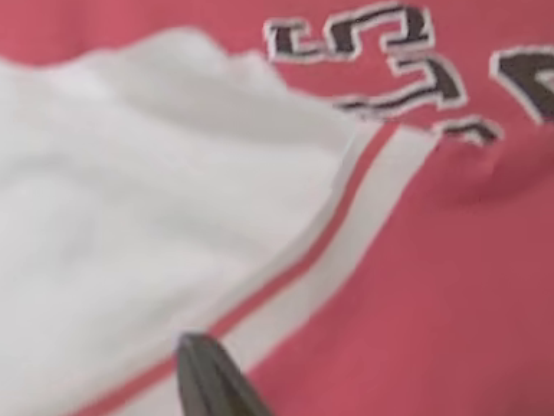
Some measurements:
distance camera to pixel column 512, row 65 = 0.266 m
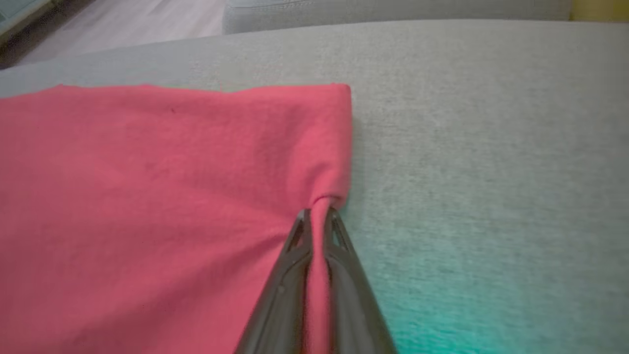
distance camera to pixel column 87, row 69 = 0.260 m
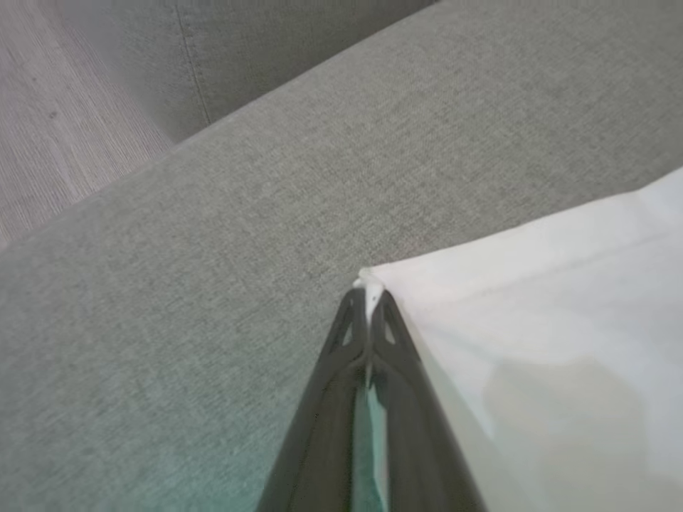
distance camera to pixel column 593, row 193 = 0.107 m
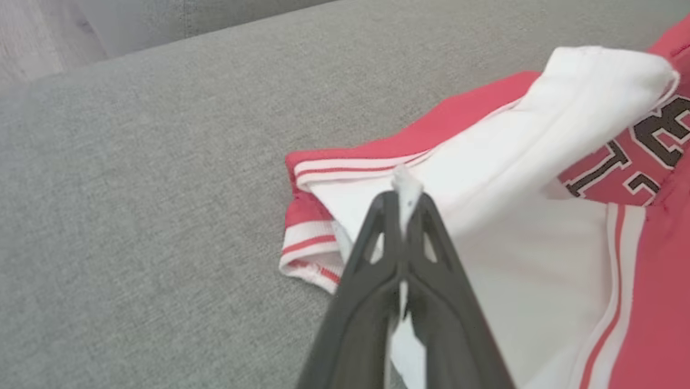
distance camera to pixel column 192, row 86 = 0.259 m
